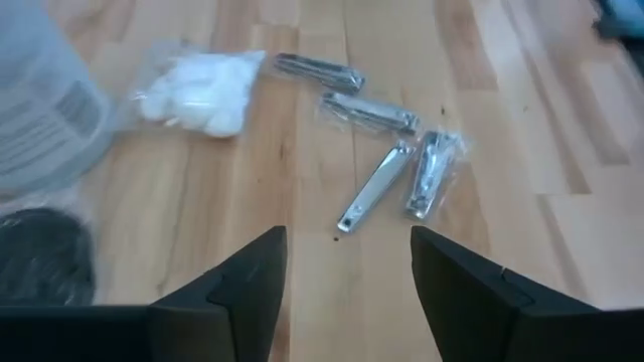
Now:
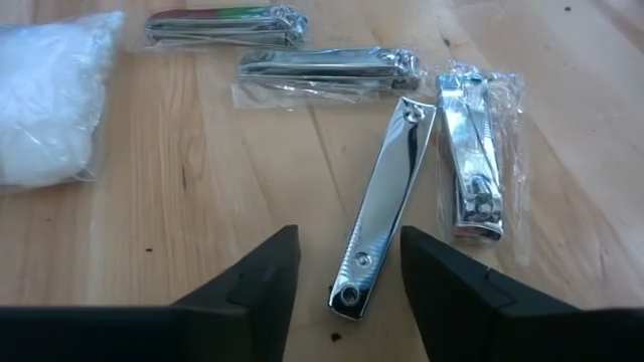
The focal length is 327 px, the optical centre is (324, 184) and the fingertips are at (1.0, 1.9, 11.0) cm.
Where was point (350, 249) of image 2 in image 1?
[353, 204]
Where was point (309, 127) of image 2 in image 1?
[350, 141]
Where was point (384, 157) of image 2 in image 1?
[383, 166]
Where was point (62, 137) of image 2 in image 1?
[232, 116]
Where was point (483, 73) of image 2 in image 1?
[452, 136]
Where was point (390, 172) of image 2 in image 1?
[383, 174]
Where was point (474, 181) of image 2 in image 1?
[420, 189]
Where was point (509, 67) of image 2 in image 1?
[474, 136]
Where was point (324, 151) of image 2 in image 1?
[354, 155]
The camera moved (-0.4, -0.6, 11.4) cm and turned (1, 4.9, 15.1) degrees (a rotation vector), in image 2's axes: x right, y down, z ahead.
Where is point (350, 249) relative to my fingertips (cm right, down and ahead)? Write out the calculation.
Same point in image 1: (353, 204)
Lens distortion: small
With the camera's turn undone = (353, 204) rotated by (-1, -4.9, -15.1) degrees = (330, 205)
Parallax in y = 205 - 249 = -44 px
Pixels from centre = 205 - 184 = 21 px
Depth = (focal length * move down - pixels from centre * move ahead) / parallax = (327 * (-0.6) - 21 * 11.4) / (-44) = (-196.2 - 239.4) / (-44) = -435.6 / (-44) = 9.9 cm
Right of the camera = (x - centre x) * depth / focal length = (350 - 324) * 9.9 / 327 = 0.8 cm
Down from the camera = (y - centre y) * depth / focal length = (249 - 184) * 9.9 / 327 = 2.0 cm
Offset = (right, down, depth) - fingertips = (0.8, 2.0, 9.9) - (1.0, 1.9, 11.0) = (-0.2, 0.1, -1.1) cm
Between the fingers? yes
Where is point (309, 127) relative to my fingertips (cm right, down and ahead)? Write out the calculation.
Same point in image 1: (350, 141)
Lens distortion: small
With the camera's turn undone = (350, 141) rotated by (-1, -4.9, -15.1) degrees = (311, 145)
Parallax in y = 145 - 127 = 18 px
Pixels from centre = 145 - 184 = -39 px
Depth = (focal length * move down - pixels from centre * move ahead) / parallax = (327 * (-0.6) - (-39) * 11.4) / 18 = (-196.2 - (-444.6)) / 18 = 248.4 / 18 = 13.8 cm
Right of the camera = (x - centre x) * depth / focal length = (309 - 324) * 13.8 / 327 = -0.6 cm
Down from the camera = (y - centre y) * depth / focal length = (127 - 184) * 13.8 / 327 = -2.4 cm
Offset = (right, down, depth) - fingertips = (-0.6, -2.4, 13.8) - (1.0, 1.9, 11.0) = (-1.6, -4.3, 2.8) cm
Between the fingers? no
